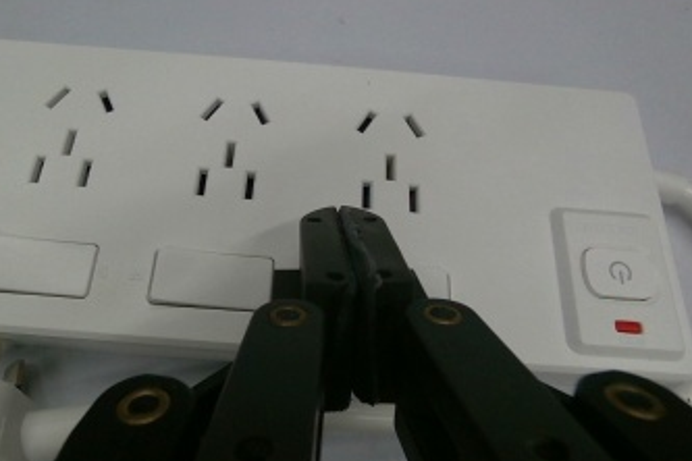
**What size is the power button at x=618, y=268 along its longest edge, in centimetres? Round it.**
2 cm

**Quick one: depth of the power button at x=618, y=268, in centimetres? Round it.**
11 cm

**If I drew a straight line from the power strip at x=100, y=177 to the power button at x=618, y=268, how long would it be, in centimetres? Round it.**
13 cm

